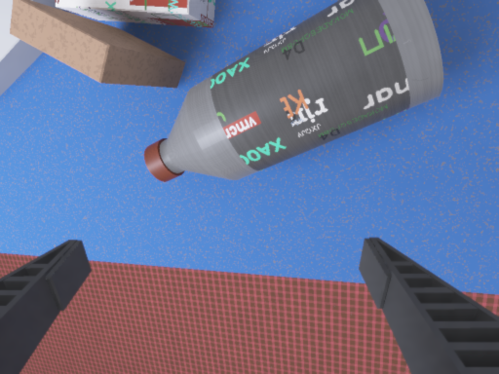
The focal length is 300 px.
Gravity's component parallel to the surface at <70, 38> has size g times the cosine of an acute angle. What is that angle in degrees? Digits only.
90

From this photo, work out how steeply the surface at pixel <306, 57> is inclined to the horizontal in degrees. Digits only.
20

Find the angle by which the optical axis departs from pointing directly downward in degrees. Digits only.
23

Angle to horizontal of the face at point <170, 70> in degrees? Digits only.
90

